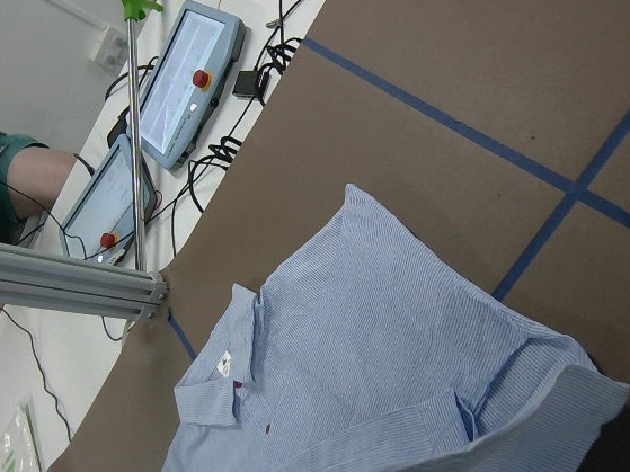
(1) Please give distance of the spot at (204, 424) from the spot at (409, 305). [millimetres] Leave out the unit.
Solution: 306
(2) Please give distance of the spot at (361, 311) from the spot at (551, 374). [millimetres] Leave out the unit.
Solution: 181
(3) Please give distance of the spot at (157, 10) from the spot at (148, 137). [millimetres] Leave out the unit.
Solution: 370
